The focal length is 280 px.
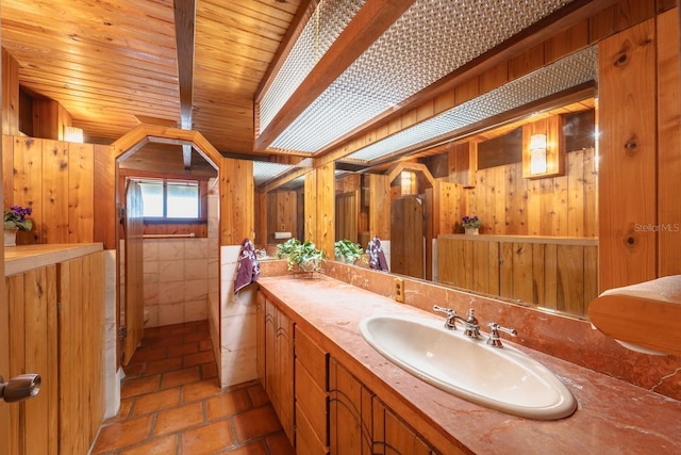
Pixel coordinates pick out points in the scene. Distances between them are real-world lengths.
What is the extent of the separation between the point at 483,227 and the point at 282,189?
191 cm

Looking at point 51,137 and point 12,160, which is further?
point 51,137

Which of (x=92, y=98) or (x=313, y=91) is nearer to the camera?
(x=313, y=91)

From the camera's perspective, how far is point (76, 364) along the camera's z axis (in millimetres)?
1451

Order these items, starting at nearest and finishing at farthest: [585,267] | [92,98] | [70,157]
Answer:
1. [585,267]
2. [70,157]
3. [92,98]

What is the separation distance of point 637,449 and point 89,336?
7.68ft

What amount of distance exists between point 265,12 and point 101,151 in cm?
146

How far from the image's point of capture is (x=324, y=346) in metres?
1.22

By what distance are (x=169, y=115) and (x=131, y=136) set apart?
2.04 ft

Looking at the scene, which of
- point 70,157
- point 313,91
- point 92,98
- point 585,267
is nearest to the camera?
point 585,267

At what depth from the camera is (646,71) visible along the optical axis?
2.54 ft

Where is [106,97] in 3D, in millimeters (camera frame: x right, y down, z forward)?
(-1789, -995, 2148)

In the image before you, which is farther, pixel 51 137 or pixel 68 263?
pixel 51 137

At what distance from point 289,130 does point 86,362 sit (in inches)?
72.2

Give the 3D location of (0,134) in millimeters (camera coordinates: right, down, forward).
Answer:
(-678, -185, 560)

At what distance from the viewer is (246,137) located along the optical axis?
296 cm

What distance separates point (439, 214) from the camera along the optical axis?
4.96 feet

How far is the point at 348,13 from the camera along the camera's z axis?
1073 mm

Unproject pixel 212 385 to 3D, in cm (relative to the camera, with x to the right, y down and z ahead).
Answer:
(-105, 129, 230)

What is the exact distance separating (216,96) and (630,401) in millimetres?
2587

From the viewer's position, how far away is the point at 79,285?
147 cm

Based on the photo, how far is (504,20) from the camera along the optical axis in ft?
3.15

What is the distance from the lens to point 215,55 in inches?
63.4
